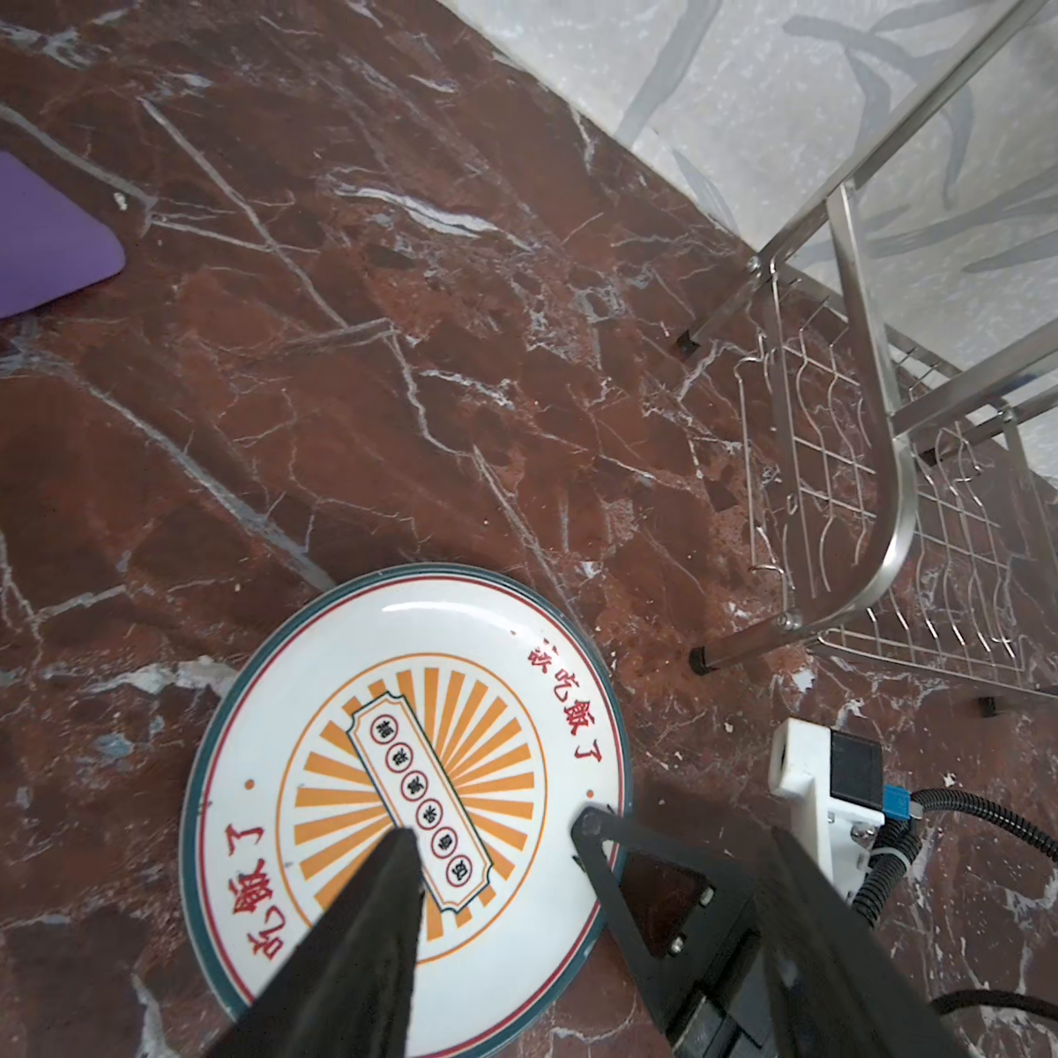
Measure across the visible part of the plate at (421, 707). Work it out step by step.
True size ~ 15.5 cm
Opposite edges: (196, 757), (569, 839)
Apparent size = sqrt((569 - 196)**2 + (839 - 757)**2) = 382 px
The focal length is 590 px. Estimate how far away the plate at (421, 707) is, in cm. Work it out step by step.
Distance from the camera = focal length * true size / apparent size = 590 * 15.5 / 382 = 23.9 cm
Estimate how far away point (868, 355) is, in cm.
29.2
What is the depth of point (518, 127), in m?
0.442
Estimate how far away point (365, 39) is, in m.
0.391
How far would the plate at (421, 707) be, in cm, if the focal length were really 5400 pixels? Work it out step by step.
Distance from the camera = focal length * true size / apparent size = 5400 * 15.5 / 382 = 219.1 cm
